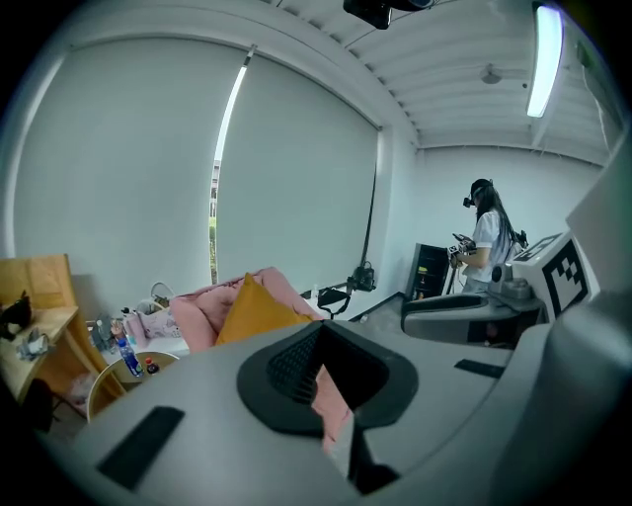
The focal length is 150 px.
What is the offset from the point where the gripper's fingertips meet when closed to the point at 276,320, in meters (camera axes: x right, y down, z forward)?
(-0.161, 0.220, 0.433)

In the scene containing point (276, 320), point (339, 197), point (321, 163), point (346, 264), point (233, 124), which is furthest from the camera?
point (346, 264)

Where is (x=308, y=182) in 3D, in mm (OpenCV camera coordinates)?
(-66, -604, 1242)

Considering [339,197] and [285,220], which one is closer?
[285,220]

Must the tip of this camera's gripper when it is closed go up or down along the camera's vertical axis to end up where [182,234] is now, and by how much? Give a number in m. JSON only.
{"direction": "up", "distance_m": 0.158}

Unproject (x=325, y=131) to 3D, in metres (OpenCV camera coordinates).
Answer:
(0.091, -1.179, 1.246)

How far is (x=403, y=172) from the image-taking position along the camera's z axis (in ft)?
6.662

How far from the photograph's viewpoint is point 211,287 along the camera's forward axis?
60.1 cm

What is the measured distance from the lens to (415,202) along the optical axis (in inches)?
99.01

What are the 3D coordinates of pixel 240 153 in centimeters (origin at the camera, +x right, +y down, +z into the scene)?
(-51.5, -66.4, 84.8)

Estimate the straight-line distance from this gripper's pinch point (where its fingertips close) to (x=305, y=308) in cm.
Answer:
81.5

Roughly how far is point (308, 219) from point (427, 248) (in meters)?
1.643

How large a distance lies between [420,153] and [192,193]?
12.170ft

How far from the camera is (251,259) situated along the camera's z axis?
3.426 ft

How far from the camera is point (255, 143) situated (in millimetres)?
890

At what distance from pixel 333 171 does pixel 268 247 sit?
996 millimetres

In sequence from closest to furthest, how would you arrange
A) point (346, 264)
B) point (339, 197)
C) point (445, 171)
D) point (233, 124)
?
1. point (233, 124)
2. point (339, 197)
3. point (346, 264)
4. point (445, 171)

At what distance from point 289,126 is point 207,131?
63.5cm

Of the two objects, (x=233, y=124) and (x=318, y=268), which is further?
(x=318, y=268)

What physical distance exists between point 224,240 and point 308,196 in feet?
2.543

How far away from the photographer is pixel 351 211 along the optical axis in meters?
1.687

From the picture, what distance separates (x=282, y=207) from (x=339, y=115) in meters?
1.288

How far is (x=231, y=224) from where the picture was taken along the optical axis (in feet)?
3.005

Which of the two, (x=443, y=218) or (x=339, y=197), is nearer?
(x=339, y=197)

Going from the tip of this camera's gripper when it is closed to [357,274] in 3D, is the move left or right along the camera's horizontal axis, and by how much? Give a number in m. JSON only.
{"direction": "right", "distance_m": 0.539}

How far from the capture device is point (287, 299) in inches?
33.41

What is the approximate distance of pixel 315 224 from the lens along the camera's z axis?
4.510ft
